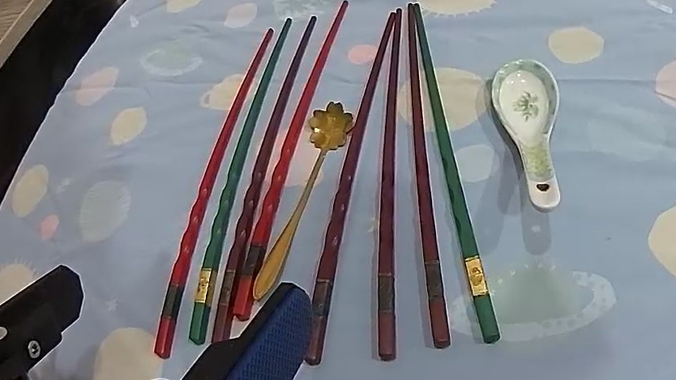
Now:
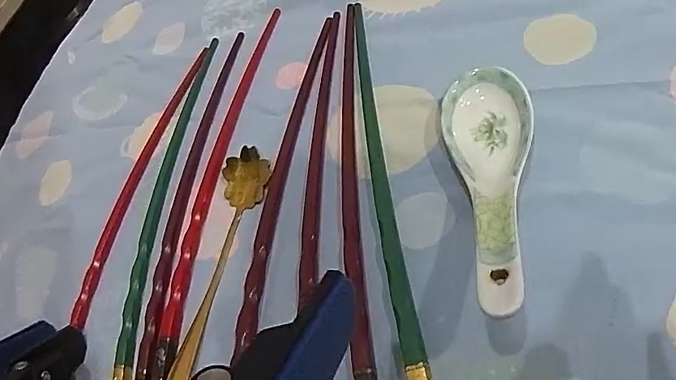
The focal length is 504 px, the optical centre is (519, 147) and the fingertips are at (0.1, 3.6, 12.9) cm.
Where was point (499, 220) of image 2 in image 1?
[538, 158]
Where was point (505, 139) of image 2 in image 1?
[537, 111]
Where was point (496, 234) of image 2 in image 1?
[537, 165]
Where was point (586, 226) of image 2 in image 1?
[592, 173]
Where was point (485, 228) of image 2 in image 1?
[529, 161]
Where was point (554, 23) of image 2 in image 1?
[571, 33]
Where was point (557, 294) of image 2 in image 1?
[571, 217]
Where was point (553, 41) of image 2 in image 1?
[570, 46]
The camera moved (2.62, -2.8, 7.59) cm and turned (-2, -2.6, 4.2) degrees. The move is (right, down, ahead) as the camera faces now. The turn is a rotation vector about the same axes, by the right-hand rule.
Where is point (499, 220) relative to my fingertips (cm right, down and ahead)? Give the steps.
In image 1: (538, 158)
Lens distortion: small
With the camera's turn undone = (538, 158) rotated by (2, 2.6, -4.2) degrees = (561, 138)
Shift in y = 138 − 220 = -82 px
Pixels from centre = 138 − 147 = -9 px
Depth = (focal length × move down − pixels from centre × move ahead) / shift = (504 × (-2.8) − (-9) × 7.59) / (-82) = (-1411.2 − (-68.31)) / (-82) = -1342.89 / (-82) = 16.4 cm
Right of the camera = (x − centre x) × depth / focal length = (499 − 519) × 16.4 / 504 = -0.7 cm
Down from the camera = (y − centre y) × depth / focal length = (220 − 147) × 16.4 / 504 = 2.4 cm
From the fingertips = (right, down, depth) − fingertips = (-0.7, 2.4, 16.4) − (0.1, 3.6, 12.9) = (-0.8, -1.2, 3.5) cm
If I closed now, would that point be between the fingertips? no
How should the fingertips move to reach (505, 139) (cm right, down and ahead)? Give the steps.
In image 1: (537, 111)
Lens distortion: small
With the camera's turn undone = (537, 111) rotated by (2, 2.6, -4.2) degrees = (557, 91)
Shift in x = 557 − 505 = 52 px
Pixels from centre = 557 − 519 = 38 px
Depth = (focal length × move right − pixels from centre × move ahead) / shift = (504 × 2.62 − 38 × 7.59) / 52 = (1320.48 − 288.42) / 52 = 1032.06 / 52 = 19.8 cm
Right of the camera = (x − centre x) × depth / focal length = (505 − 519) × 19.8 / 504 = -0.5 cm
Down from the camera = (y − centre y) × depth / focal length = (139 − 147) × 19.8 / 504 = -0.3 cm
From the fingertips = (right, down, depth) − fingertips = (-0.5, -0.3, 19.8) − (0.1, 3.6, 12.9) = (-0.6, -3.9, 6.9) cm
If I closed now, would that point be between the fingertips? no
